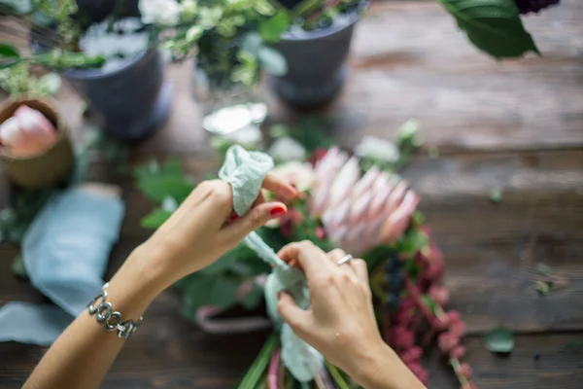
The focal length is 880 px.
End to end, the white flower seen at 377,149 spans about 6 cm.
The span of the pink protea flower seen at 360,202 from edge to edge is 13 cm.
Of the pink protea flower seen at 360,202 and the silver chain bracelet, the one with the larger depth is the pink protea flower.
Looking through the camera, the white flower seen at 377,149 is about 129 cm away.
